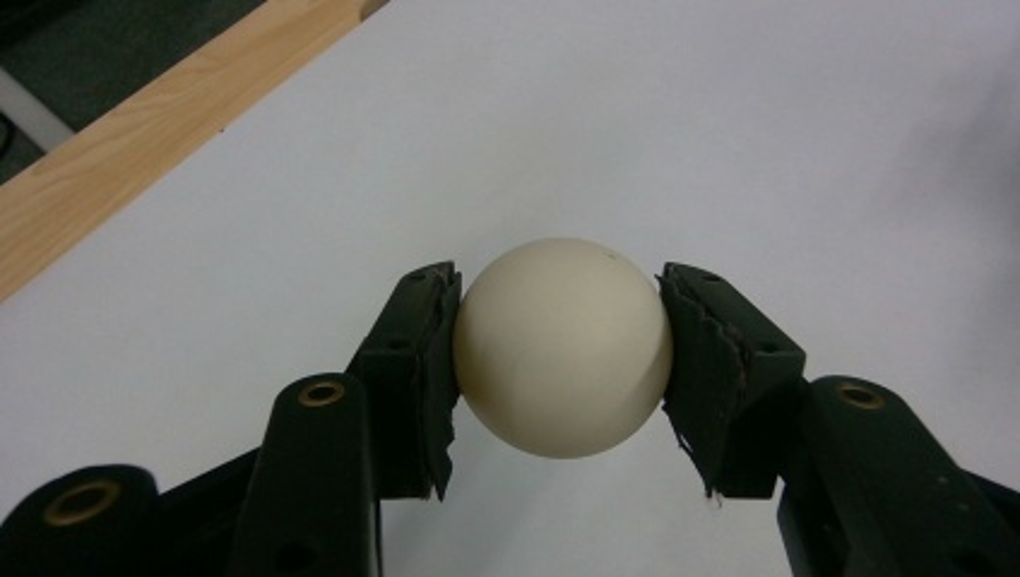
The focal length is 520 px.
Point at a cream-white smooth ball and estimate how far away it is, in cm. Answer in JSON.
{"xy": [561, 330], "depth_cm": 8.0}
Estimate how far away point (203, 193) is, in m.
0.272
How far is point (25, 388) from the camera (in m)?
0.226
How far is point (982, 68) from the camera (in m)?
0.302
